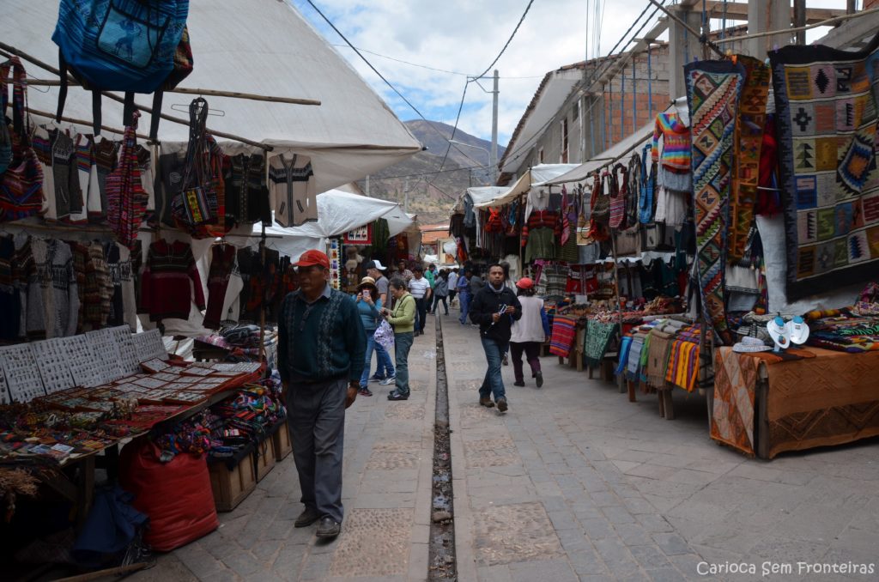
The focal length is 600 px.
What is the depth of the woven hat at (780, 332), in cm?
502.3
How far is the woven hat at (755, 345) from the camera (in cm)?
504.7
